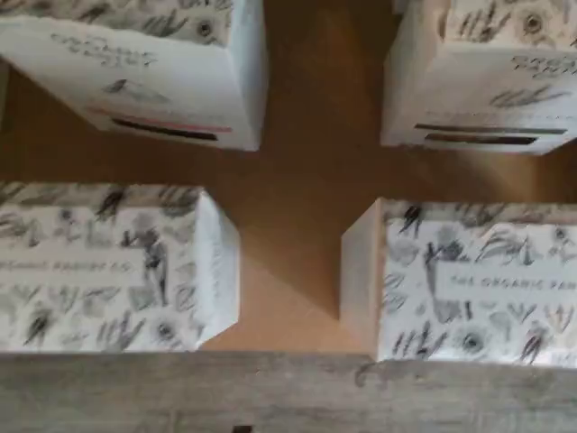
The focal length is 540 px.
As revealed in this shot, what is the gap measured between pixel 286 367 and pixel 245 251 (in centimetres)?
12.1

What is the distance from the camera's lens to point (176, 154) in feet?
1.322

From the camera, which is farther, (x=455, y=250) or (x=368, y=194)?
(x=368, y=194)

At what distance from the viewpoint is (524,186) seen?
40.5 centimetres

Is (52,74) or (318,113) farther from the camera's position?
(318,113)

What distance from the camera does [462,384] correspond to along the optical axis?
461 millimetres

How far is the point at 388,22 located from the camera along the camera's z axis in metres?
0.418

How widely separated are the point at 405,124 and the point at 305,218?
0.102m

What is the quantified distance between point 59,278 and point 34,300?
0.013m

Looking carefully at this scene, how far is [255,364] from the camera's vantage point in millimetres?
458

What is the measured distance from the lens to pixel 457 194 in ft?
1.324

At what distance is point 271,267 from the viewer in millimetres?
396

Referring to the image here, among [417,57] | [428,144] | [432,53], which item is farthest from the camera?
[428,144]

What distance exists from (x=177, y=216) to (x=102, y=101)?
14.5 cm

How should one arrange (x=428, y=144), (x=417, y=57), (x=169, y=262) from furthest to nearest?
1. (x=428, y=144)
2. (x=417, y=57)
3. (x=169, y=262)

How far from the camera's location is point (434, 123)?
340mm

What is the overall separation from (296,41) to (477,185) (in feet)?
0.571

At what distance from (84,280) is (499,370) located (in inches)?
14.67

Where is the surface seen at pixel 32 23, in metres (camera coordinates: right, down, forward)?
(-0.110, -0.084, 0.228)

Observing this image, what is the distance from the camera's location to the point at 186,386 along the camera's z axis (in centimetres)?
45.3

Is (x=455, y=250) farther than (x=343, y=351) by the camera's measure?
No

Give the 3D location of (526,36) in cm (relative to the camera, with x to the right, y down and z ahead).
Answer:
(10.0, -8.3, 23.8)

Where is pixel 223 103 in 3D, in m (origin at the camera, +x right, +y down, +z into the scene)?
(-0.040, -0.067, 0.296)
